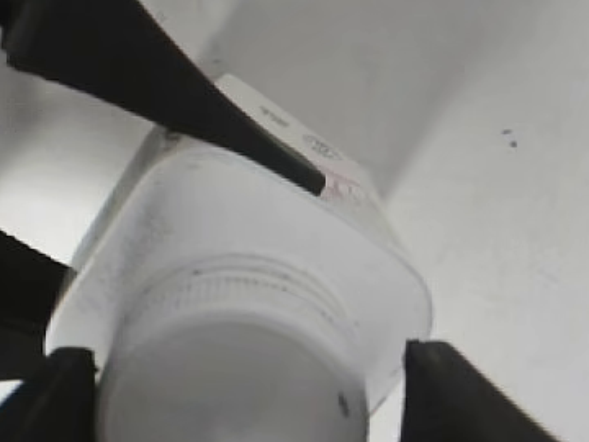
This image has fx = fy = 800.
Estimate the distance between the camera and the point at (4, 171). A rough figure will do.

23 cm

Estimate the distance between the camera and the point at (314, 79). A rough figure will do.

22 cm

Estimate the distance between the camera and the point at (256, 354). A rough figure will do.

11 cm

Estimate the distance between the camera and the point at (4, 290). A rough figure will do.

16 cm

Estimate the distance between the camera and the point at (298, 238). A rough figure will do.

13 cm

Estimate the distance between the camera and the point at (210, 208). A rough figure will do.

13 cm

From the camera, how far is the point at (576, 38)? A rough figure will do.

22 cm

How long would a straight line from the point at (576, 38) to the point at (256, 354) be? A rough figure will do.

15 cm

